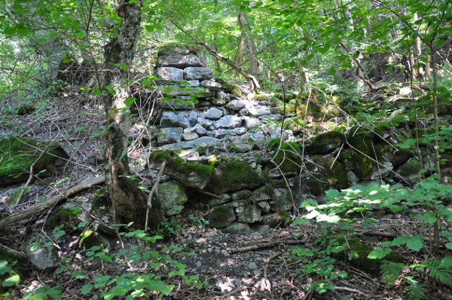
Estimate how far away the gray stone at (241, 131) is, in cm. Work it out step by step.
Edge pixels: (234, 131), (247, 129)
Real size ≈ 29.0 cm
Apparent size = √((247 - 234)² + (131 - 129)²) = 13 px
Focal length ≈ 270 px
Distance from the camera = focal length · real size / apparent size = 270 · 29.0 / 13 = 602.3 cm
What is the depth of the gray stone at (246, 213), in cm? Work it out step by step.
Edge pixels: (235, 212), (261, 212)
Real size ≈ 39.4 cm
Apparent size = 261 - 235 = 26 px
Distance from the camera = focal length · real size / apparent size = 270 · 39.4 / 26 = 409.2 cm
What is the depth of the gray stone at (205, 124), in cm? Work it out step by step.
Edge pixels: (197, 121), (214, 127)
Real size ≈ 39.3 cm
Apparent size = √((214 - 197)² + (127 - 121)²) = 18 px
Distance from the camera = focal length · real size / apparent size = 270 · 39.3 / 18 = 589.5 cm
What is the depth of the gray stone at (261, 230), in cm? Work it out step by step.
Edge pixels: (251, 229), (270, 228)
Real size ≈ 28.9 cm
Apparent size = √((270 - 251)² + (229 - 228)²) = 19 px
Distance from the camera = focal length · real size / apparent size = 270 · 28.9 / 19 = 410.7 cm
